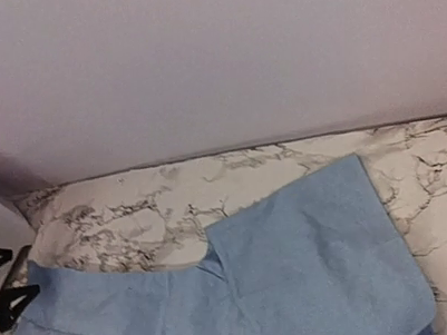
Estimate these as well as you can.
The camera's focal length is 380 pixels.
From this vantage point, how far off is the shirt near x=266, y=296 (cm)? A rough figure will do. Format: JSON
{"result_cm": 35}
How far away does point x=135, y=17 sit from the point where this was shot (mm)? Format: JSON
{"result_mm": 342}
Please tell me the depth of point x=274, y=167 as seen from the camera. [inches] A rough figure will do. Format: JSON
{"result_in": 17}
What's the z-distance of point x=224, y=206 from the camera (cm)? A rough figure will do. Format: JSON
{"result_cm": 45}
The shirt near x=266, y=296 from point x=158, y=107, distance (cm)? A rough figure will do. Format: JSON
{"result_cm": 25}
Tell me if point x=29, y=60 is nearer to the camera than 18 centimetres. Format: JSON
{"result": false}
